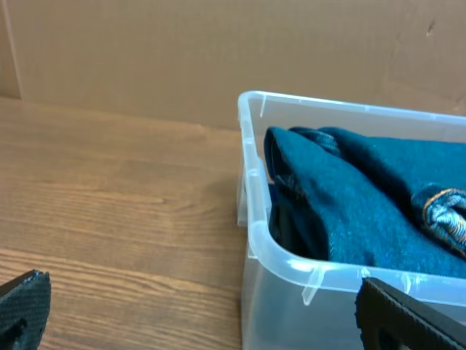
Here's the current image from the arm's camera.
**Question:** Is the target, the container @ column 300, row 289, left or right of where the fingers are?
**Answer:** right

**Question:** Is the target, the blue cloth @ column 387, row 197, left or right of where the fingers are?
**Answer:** right

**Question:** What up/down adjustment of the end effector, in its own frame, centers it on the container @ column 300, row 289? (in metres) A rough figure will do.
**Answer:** down: 0.05

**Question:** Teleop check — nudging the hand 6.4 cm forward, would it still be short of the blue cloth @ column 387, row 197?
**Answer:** Yes

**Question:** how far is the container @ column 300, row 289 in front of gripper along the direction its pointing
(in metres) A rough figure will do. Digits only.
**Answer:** 0.05

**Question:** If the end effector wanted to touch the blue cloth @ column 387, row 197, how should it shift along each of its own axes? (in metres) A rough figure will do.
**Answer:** right: 0.12, down: 0.03 and forward: 0.11

